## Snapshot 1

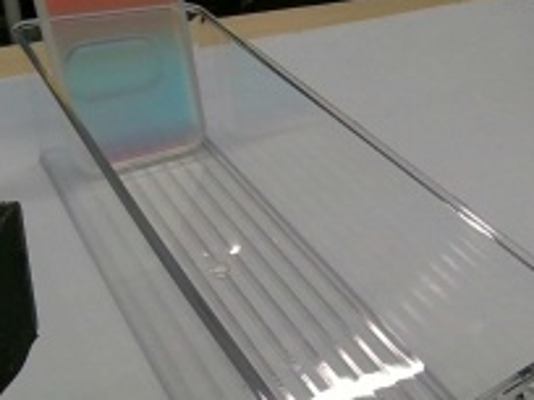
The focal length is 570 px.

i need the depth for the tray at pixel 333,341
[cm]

23.0 cm.

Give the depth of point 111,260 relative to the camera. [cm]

25.4 cm.

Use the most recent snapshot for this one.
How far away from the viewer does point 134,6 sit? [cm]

29.6 cm.

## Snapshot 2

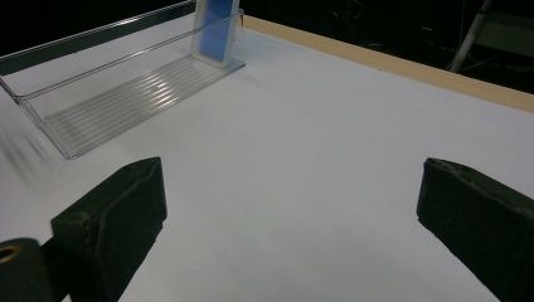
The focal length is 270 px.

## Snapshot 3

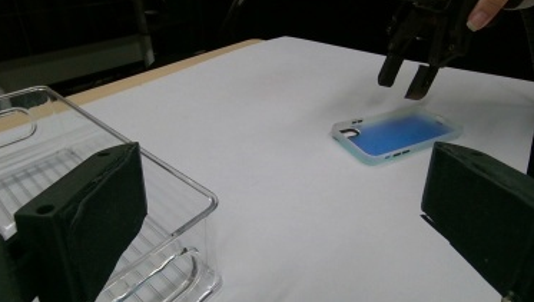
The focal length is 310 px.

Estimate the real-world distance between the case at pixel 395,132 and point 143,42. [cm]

165.9 cm.

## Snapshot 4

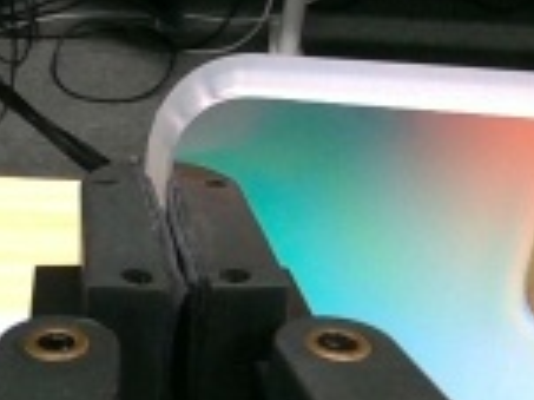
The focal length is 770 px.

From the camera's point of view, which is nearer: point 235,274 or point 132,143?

Point 235,274.

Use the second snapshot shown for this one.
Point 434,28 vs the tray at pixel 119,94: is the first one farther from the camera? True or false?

True.

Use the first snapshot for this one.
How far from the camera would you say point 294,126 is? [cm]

26.8 cm.

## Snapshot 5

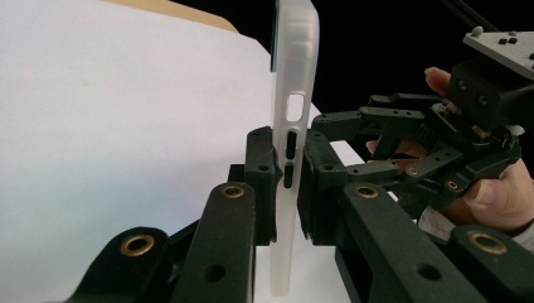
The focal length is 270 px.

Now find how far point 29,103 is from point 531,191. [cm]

37.7 cm.

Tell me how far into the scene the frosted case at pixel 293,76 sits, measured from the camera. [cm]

8.1 cm.

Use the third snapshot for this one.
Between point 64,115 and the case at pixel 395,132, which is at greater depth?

The case at pixel 395,132.

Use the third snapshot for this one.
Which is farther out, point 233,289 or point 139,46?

Point 139,46.

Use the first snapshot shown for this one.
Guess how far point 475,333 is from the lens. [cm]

20.4 cm.

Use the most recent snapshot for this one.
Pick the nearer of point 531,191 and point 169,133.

Point 531,191.

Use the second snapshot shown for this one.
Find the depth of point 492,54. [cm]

144.7 cm.

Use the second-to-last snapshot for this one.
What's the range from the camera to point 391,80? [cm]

12.3 cm.

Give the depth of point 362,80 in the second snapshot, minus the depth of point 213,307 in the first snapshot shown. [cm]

11.5 cm.

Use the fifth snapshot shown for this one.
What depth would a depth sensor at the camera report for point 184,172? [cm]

25.0 cm.

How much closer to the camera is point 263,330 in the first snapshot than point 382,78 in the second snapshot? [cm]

12.4 cm.

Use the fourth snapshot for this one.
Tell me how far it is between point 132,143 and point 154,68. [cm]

25.7 cm.

